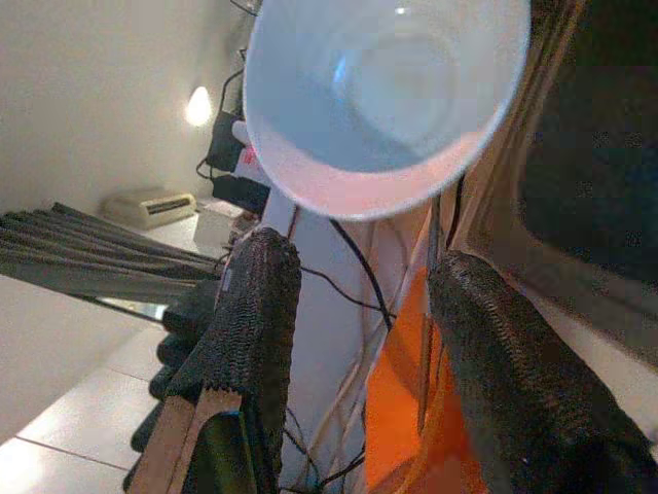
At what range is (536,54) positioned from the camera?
0.442m

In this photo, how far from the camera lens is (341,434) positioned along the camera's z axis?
0.582 m

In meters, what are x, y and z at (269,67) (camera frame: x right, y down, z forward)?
(-0.034, -0.107, 0.240)

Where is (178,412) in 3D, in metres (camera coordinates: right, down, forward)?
(-0.022, 0.023, 0.061)

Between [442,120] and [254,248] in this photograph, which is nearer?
[254,248]

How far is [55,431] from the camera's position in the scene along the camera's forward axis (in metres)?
0.816

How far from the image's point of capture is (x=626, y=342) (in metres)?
0.209

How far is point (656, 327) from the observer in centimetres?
19.6

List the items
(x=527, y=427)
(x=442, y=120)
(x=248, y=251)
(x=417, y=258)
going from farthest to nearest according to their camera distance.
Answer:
(x=417, y=258), (x=442, y=120), (x=248, y=251), (x=527, y=427)

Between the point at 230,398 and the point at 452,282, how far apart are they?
0.176ft

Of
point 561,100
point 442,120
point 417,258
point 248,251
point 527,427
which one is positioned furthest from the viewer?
point 417,258

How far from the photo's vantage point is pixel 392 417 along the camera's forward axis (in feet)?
1.347

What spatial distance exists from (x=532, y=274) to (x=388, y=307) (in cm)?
23.9

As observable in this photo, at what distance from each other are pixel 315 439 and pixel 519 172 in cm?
44.1

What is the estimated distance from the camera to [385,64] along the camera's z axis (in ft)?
0.780

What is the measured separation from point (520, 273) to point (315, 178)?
0.203m

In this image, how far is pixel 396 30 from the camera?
0.227 meters

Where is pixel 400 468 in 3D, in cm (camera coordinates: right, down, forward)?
(6.1, 18.5, 35.6)

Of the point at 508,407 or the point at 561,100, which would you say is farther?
the point at 561,100

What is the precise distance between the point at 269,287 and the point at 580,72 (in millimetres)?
442

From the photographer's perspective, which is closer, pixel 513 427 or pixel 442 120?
pixel 513 427

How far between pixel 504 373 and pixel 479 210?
41.5cm

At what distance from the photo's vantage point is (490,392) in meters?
0.069
